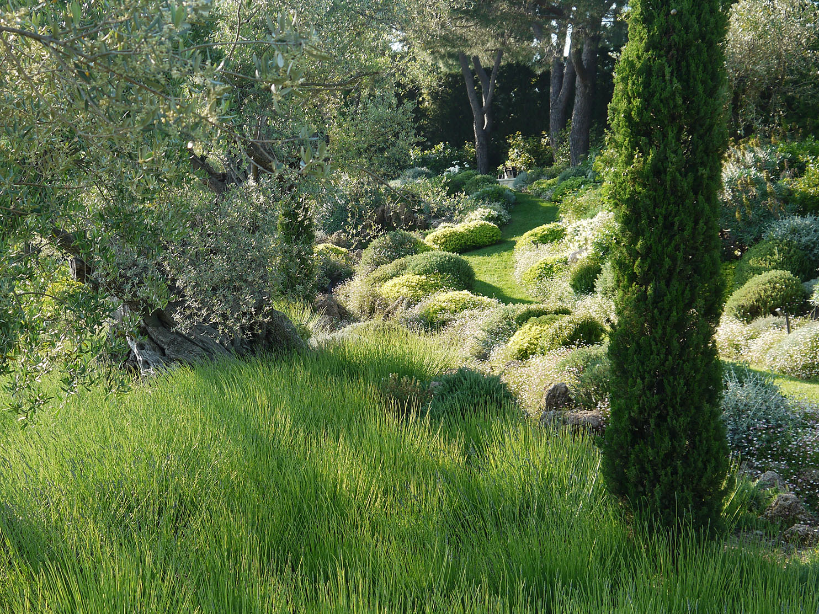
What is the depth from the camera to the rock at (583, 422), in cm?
609.4
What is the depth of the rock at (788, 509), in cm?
457.0
